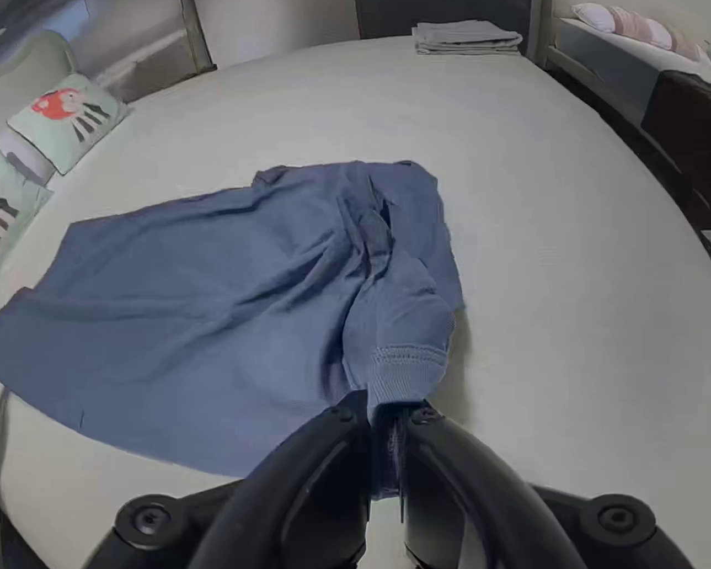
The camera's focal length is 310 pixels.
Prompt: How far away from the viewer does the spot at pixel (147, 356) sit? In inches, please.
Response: 9.6

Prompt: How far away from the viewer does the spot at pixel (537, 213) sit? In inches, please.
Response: 11.4

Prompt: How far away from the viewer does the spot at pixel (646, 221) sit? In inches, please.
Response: 10.2

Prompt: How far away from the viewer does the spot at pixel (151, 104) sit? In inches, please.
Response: 36.8

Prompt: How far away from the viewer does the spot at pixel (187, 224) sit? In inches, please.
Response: 13.7

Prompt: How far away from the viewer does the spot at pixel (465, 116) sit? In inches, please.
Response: 16.9

